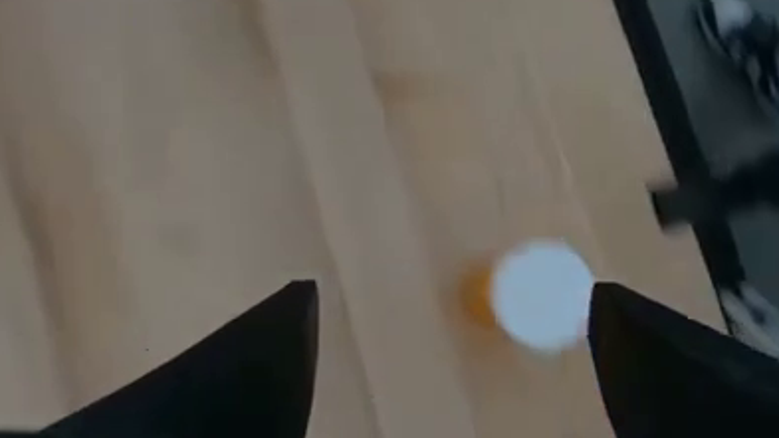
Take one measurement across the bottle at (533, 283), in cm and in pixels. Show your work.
Real size ≈ 4.6 cm
Endpoints: (508, 336), (555, 240)
Size in the image = sqrt((555 - 508)^2 + (336 - 240)^2) = 107 px
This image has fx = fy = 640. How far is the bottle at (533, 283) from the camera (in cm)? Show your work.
Depth = focal length * real size / size in the image = 640 * 4.6 / 107 = 27.5 cm
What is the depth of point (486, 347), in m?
0.333
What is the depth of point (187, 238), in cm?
31.9
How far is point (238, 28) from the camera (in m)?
0.339
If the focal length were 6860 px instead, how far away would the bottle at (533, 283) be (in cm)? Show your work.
Depth = focal length * real size / size in the image = 6860 * 4.6 / 107 = 294.9 cm
